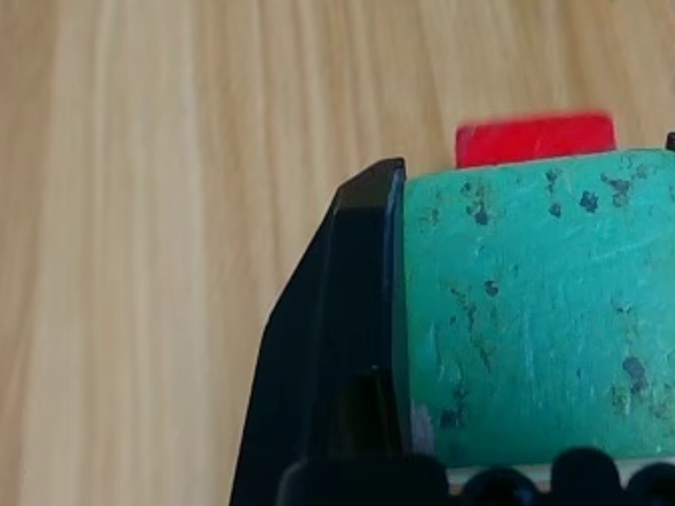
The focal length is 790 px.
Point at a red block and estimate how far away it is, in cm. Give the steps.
Pixel: (553, 135)
Edge pixels: (457, 147), (612, 129)
Size in pixels = sqrt((612 - 457)**2 + (147 - 129)**2) = 156 px
True size ~ 3.8 cm
Depth = focal length * true size / size in pixels = 790 * 3.8 / 156 = 19.2 cm
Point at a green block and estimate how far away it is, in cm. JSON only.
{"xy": [563, 332], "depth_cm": 10.3}
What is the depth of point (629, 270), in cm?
10.6
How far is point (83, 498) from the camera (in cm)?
21.4
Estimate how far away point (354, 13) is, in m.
0.271
